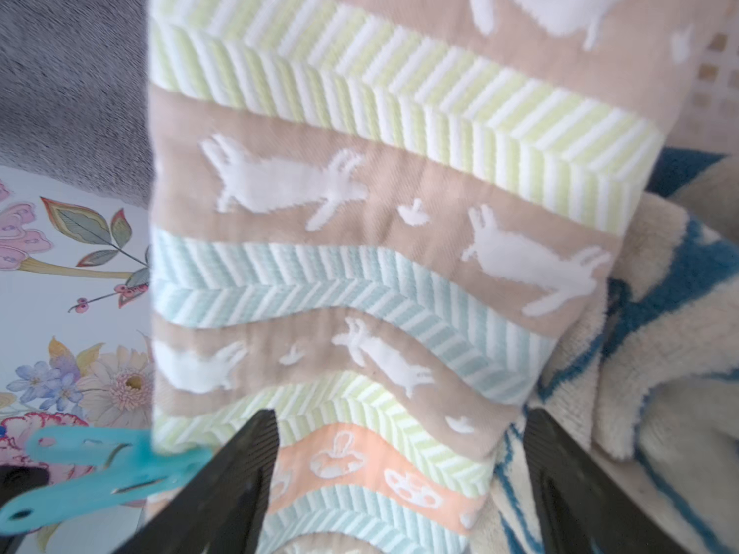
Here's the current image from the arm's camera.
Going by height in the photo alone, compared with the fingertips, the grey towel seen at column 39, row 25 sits higher.
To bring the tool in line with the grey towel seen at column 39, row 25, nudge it left.
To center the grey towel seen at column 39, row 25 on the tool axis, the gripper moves 31.2 cm to the left and 11.8 cm up.
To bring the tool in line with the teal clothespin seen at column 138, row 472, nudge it left.
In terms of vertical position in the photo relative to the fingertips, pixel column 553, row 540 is further down.
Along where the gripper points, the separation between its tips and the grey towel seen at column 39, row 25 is 26.7 cm.
